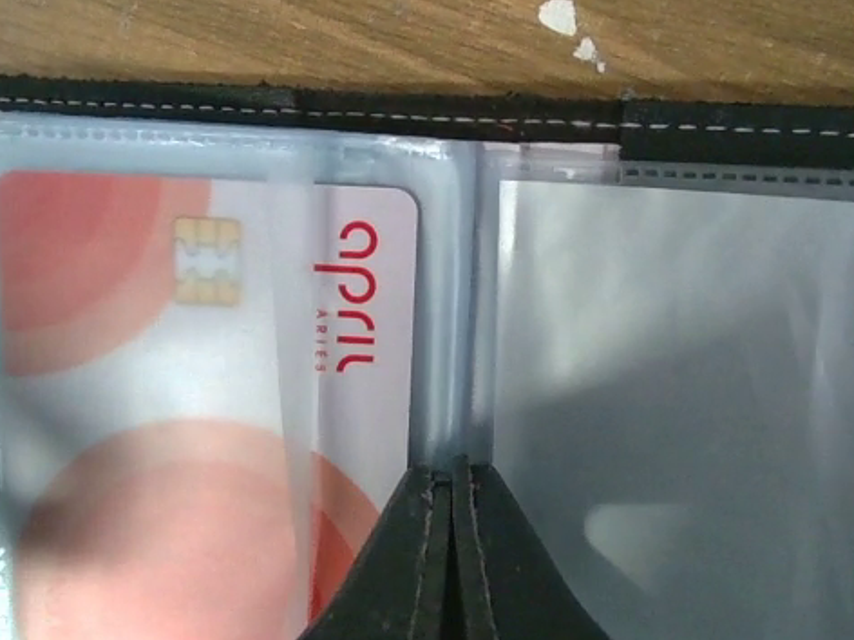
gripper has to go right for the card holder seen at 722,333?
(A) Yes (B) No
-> (A)
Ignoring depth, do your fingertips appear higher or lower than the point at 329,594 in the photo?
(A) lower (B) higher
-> (B)
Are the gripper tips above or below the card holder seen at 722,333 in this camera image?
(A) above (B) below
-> (B)
